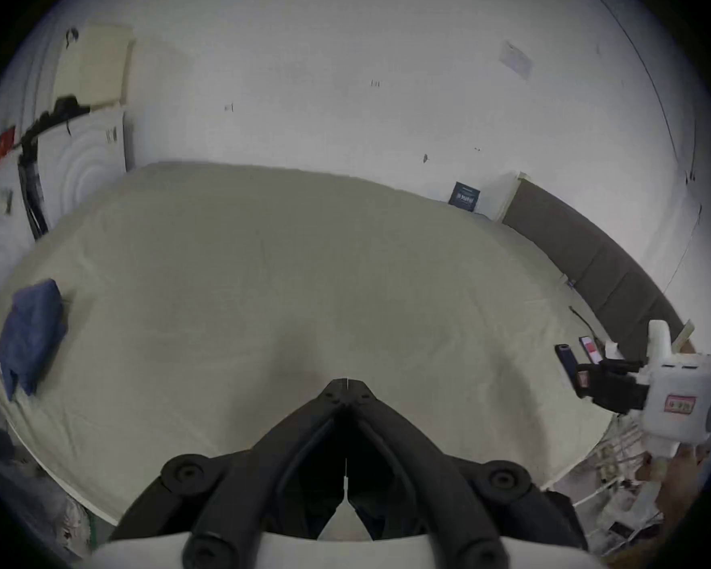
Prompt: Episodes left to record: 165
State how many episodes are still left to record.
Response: There are 165 episodes left to record.

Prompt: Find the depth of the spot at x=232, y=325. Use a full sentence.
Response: The depth of the spot at x=232, y=325 is 0.262 metres.

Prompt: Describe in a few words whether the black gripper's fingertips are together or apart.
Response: Together at the tips

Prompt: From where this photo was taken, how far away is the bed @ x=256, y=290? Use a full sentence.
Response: Seen from the camera, the bed @ x=256, y=290 lies at a depth of 0.316 metres.

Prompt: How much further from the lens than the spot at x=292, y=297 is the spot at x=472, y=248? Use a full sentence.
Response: The difference in camera distance, the spot at x=472, y=248 minus the spot at x=292, y=297, is 0.333 metres.

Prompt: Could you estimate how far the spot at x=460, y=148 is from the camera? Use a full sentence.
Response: From where the picture was taken, the spot at x=460, y=148 is about 0.968 metres away.

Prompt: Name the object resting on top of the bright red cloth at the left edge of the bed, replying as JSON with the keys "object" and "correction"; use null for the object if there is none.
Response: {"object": null, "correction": "The cloth at the left edge of the bed is blue, not red, and nothing is resting on it."}

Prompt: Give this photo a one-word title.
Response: Bed

